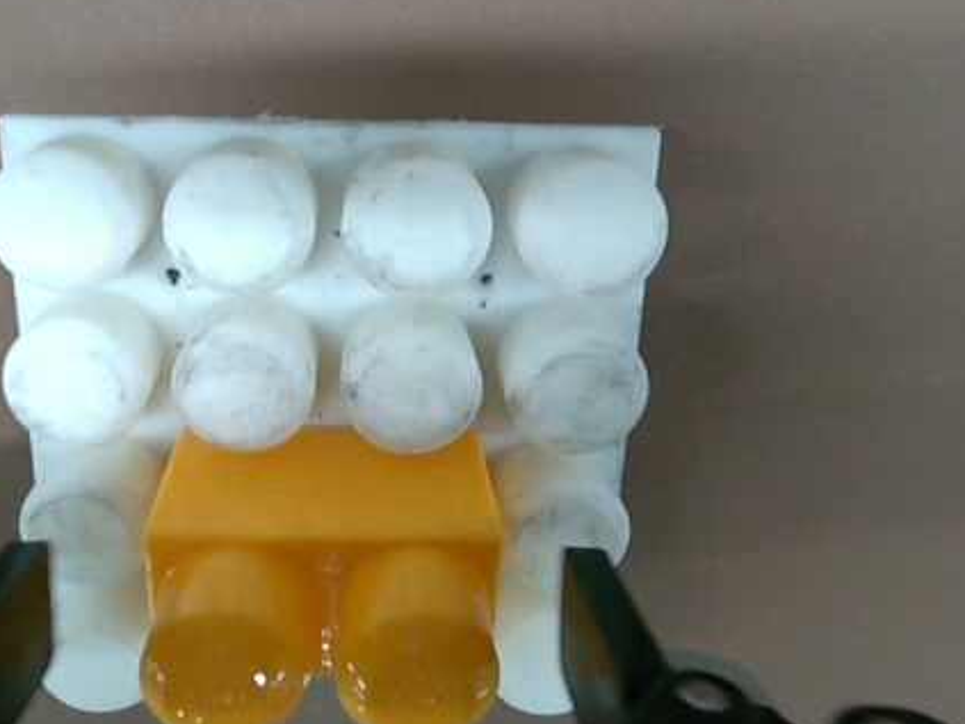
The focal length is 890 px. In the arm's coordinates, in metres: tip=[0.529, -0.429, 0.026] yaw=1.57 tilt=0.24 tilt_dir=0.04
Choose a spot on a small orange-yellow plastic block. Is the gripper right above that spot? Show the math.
Small orange-yellow plastic block: pixel (325, 553)
Spot straight below the gripper: (309, 568)
Error right in the image ≈ 0.004 m
Error up in the image ≈ 0.009 m
Image right, in the arm's axes = (cos(yaw), sin(yaw)) = (cos(1.57), sin(1.57)) = (0.001, 1.000)
Image up, in the arm's axes = (-sin(yaw), cos(yaw)) = (-1.000, 0.001)
Move = error right × image right + error up × image up = 0.004 × (0.001, 1.000) + 0.009 × (-1.000, 0.001) = (-0.009, 0.004) m
New position = tip + move = (0.529, -0.429) + (-0.009, 0.004) = (0.520, -0.425) m
Distance to move = √((-0.009)² + 0.004²) = 0.010 m
Lined up (within 0.02 m)? 0.010 < 0.02, so yes
